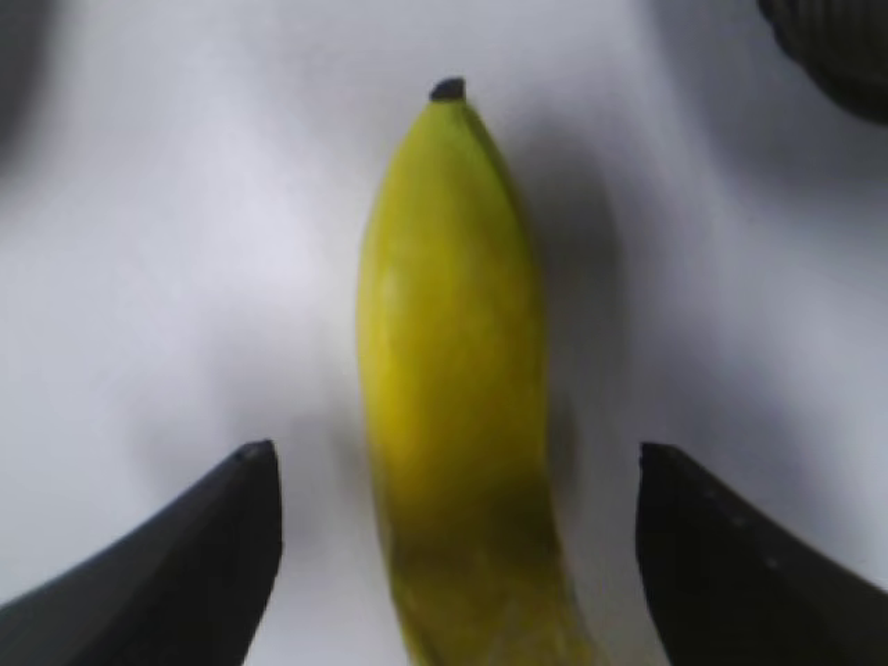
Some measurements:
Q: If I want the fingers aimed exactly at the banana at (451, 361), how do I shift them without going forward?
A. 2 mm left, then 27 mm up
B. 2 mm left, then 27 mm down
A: A
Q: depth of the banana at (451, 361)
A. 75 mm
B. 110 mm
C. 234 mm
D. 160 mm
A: B
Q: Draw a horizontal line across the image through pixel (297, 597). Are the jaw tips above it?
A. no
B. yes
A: B
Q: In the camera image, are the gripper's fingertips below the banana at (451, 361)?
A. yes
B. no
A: A
